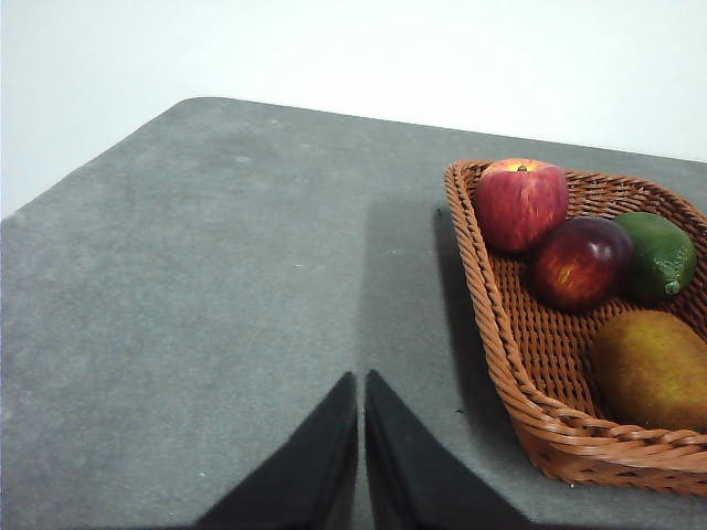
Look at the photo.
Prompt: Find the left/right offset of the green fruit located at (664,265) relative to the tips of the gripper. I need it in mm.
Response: right by 198 millimeters

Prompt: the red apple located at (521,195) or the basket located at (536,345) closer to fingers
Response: the basket

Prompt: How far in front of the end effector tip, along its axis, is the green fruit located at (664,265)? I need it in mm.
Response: 206 millimeters

